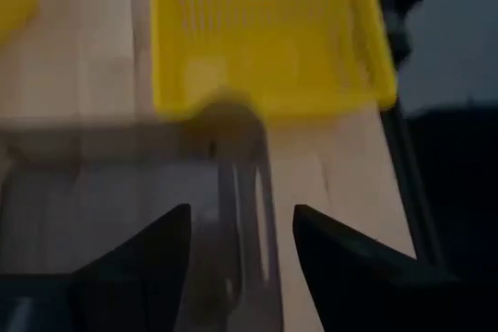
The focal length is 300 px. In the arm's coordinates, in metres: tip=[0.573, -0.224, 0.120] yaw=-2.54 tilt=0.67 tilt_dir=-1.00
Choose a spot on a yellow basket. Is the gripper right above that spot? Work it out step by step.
Yellow basket: at (292, 54)
Going straight down, the gripper lands at: (231, 243)
Error right in the picture ≈ 0.054 m
Error up in the picture ≈ 0.152 m
Picture right, in the arm's axes = (cos(yaw), sin(yaw)) = (cos(-2.54), sin(-2.54)) = (-0.824, -0.566)
Picture up, in the arm's axes = (-sin(yaw), cos(yaw)) = (0.566, -0.824)
Move = error right * picture right + error up * picture up = 0.054 * (-0.824, -0.566) + 0.152 * (0.566, -0.824) = (0.042, -0.156) m
Target = tip + move = (0.573, -0.224) + (0.042, -0.156) = (0.615, -0.380) m
Length of the move = sqrt(0.042^2 + (-0.156)^2) = 0.162 m
Lined up (within 0.02 m)? 0.162 >= 0.02, so no
